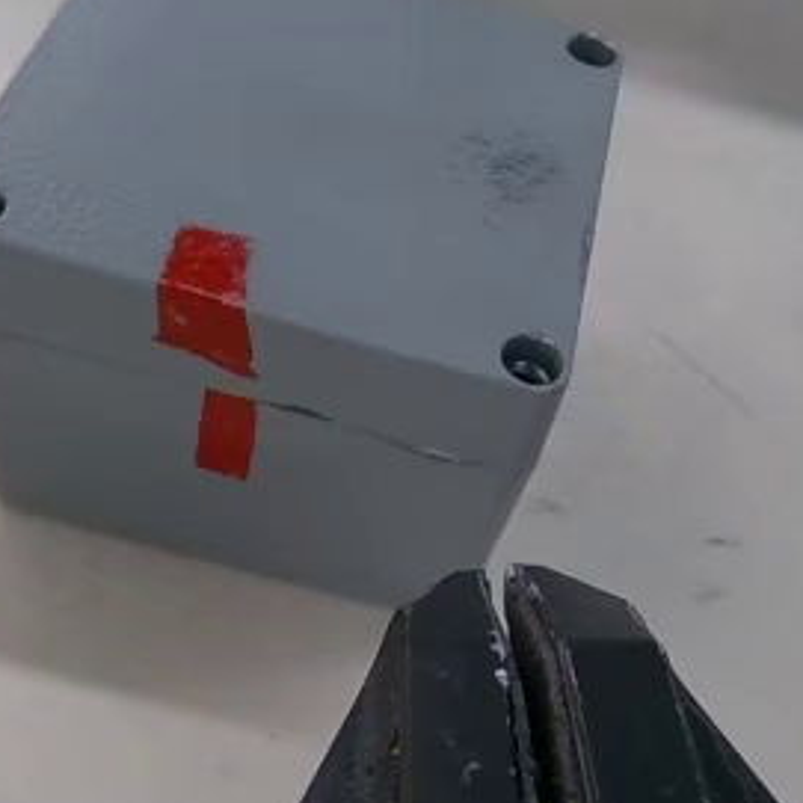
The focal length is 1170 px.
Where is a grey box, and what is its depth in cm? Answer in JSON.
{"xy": [259, 232], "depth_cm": 13.7}
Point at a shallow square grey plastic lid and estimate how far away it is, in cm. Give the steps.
Location: (398, 131)
Endpoints: (10, 92), (592, 231)
Size in pixels = √((592 − 10)² + (231 − 92)²) = 598 px
Real size ≈ 7.4 cm
Distance from the camera = focal length × real size ÷ size in pixels = 1170 × 7.4 ÷ 598 = 14.5 cm
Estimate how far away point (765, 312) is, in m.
0.22
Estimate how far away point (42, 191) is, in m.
0.13
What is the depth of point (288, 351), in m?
0.13
